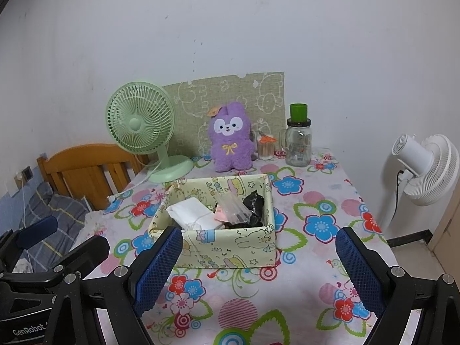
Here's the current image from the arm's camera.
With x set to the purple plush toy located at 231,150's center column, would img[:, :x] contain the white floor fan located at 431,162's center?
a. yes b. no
b
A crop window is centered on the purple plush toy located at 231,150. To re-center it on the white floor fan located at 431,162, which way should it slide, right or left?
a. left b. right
b
